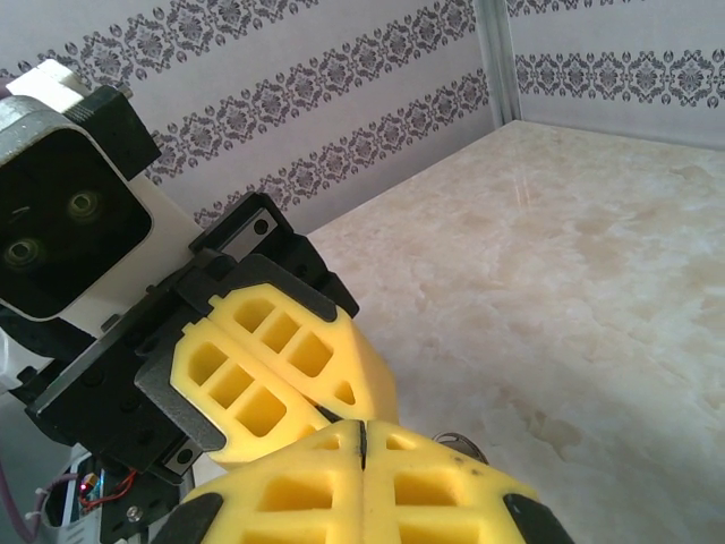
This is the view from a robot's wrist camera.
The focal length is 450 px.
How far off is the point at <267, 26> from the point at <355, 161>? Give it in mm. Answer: I get 251 mm.
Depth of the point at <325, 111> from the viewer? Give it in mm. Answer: Roughly 738 mm.
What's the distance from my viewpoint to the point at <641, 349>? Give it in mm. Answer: It's 365 mm away.
